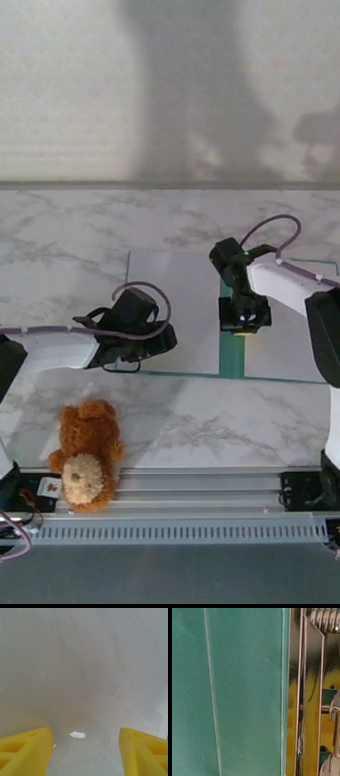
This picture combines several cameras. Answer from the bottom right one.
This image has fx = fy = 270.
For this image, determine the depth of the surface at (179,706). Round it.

0.08 metres.

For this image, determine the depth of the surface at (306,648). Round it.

0.07 metres.

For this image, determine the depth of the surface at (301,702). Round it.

0.07 metres.

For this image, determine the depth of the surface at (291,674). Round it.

0.07 metres.

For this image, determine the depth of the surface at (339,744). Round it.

0.08 metres.

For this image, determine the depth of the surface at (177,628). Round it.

0.07 metres.

